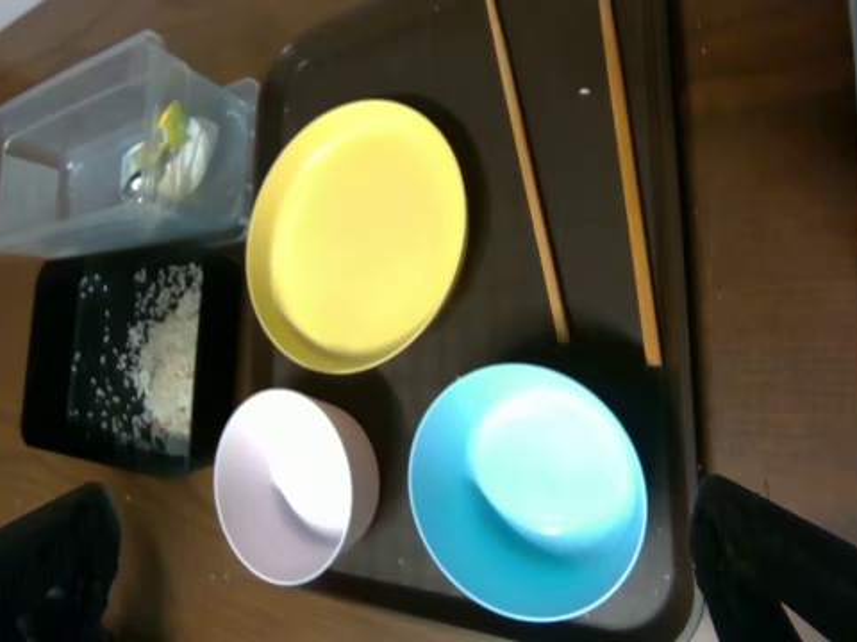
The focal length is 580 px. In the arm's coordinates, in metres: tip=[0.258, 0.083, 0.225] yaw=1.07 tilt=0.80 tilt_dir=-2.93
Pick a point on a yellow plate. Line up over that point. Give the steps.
Yellow plate: at (357, 234)
Where the gripper would land: (641, 453)
Offset right in the image ~ -0.185 m
Offset up in the image ~ 0.138 m
Image right, in the arm's axes = (cos(yaw), sin(yaw)) = (cos(1.07), sin(1.07)) = (0.480, 0.877)
Image up, in the arm's axes = (-sin(yaw), cos(yaw)) = (-0.877, 0.480)
Move = offset right * image right + offset up * image up = -0.185 * (0.480, 0.877) + 0.138 * (-0.877, 0.480) = (-0.210, -0.096) m
New position = tip + move = (0.258, 0.083) + (-0.210, -0.096) = (0.048, -0.013) m
Length of the move = sqrt((-0.210)**2 + (-0.096)**2) = 0.231 m
Lined up already (within 0.02 m)? 0.231 >= 0.02, so no
